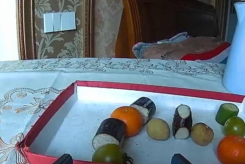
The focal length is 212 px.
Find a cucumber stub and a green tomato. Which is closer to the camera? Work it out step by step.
Cucumber stub: at (227, 114), depth ≈ 29.9 cm
Green tomato: at (108, 155), depth ≈ 19.9 cm
Compare the depths: 19.9 < 29.9
Answer: green tomato
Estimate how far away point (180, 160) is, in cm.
12.2
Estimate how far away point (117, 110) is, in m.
0.276
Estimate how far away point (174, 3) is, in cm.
156.8
